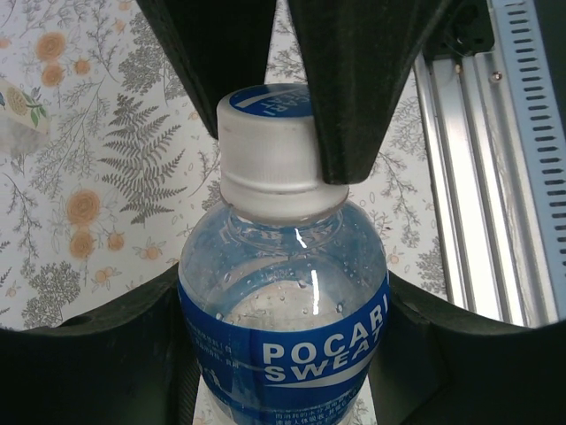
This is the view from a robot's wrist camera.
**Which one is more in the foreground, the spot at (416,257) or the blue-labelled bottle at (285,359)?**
the blue-labelled bottle at (285,359)

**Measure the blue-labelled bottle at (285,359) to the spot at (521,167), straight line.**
approximately 36.1 cm

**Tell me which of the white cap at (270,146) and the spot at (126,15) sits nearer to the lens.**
the white cap at (270,146)

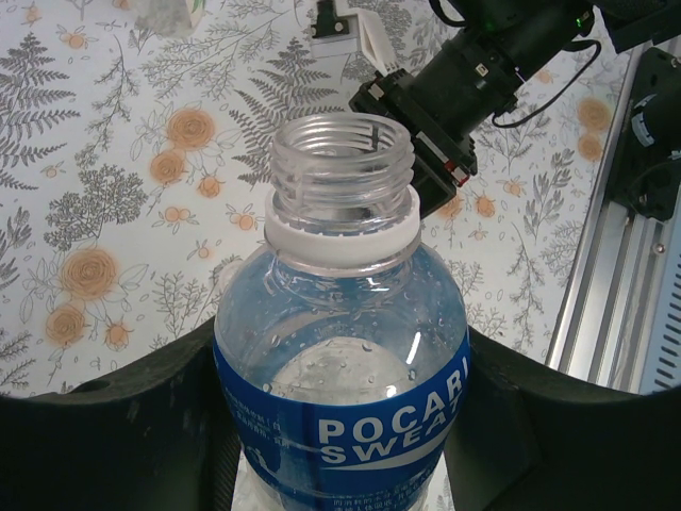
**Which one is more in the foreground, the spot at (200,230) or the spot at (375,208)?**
the spot at (375,208)

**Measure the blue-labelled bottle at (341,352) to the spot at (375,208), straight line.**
approximately 3.4 cm

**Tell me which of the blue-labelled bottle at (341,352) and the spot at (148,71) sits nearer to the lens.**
the blue-labelled bottle at (341,352)

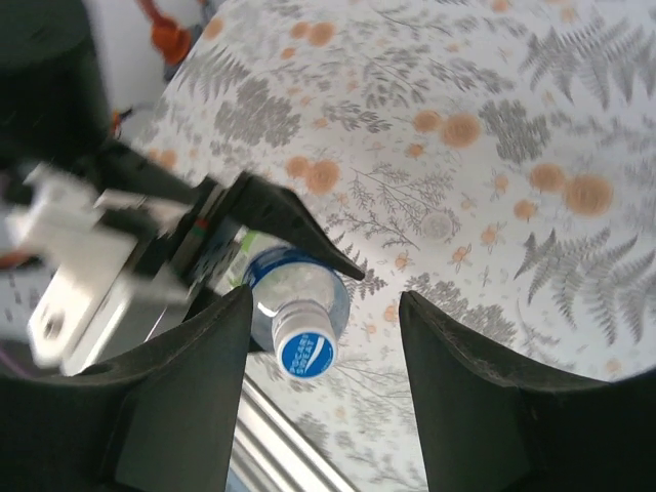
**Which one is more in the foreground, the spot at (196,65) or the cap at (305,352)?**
the cap at (305,352)

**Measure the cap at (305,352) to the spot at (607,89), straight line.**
approximately 41.8 cm

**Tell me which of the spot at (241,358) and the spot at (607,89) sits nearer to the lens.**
the spot at (241,358)

